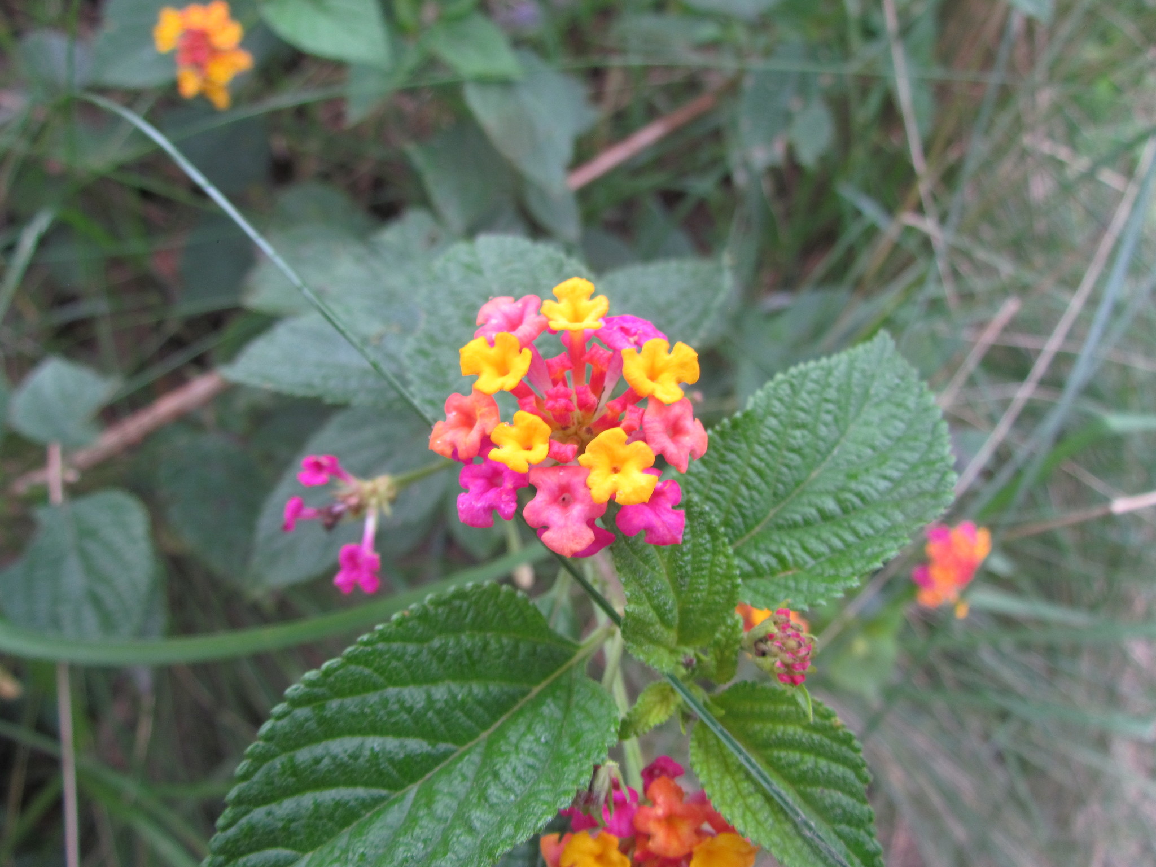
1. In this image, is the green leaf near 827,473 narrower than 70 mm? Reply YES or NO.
YES
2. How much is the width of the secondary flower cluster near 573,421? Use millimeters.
Probably around 29 mm.
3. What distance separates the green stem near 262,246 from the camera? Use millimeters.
It's roughly 115 mm from the lens.
